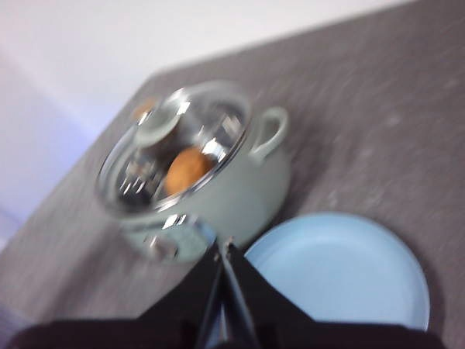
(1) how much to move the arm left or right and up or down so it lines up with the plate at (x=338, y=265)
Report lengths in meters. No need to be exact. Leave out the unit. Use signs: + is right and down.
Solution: [+0.12, +0.14]
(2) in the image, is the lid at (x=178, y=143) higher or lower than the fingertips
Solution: higher
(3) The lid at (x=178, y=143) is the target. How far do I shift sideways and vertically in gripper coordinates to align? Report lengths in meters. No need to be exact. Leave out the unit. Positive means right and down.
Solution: [-0.07, +0.06]
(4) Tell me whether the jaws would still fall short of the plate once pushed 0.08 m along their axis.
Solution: yep
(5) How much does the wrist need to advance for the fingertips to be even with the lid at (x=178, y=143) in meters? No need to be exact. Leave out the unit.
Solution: 0.41
